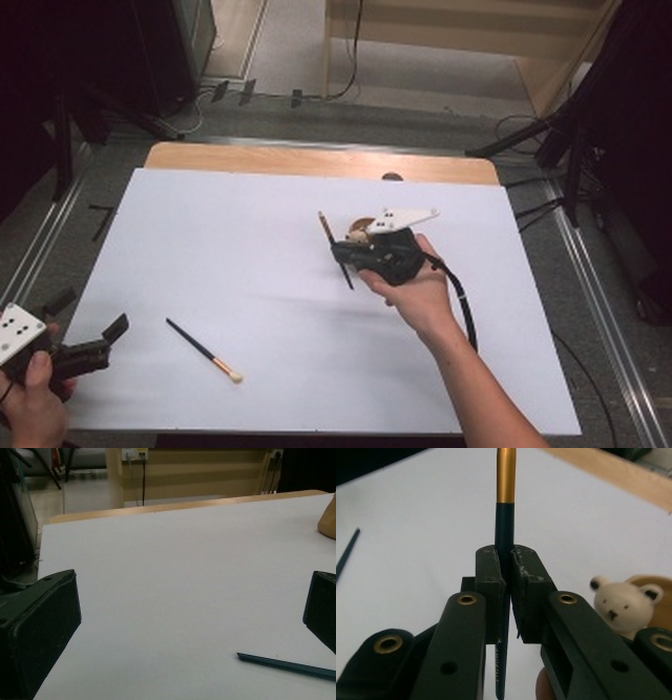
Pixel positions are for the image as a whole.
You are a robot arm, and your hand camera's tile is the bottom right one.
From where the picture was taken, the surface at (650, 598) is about 12.2 cm away.
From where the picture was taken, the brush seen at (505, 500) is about 10.2 cm away.
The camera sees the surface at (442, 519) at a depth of 33.5 cm.
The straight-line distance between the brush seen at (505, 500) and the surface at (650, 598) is 9.0 cm.
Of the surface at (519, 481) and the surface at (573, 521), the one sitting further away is the surface at (519, 481).
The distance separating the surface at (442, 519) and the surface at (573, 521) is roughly 18.7 cm.
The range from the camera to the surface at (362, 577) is 27.7 cm.
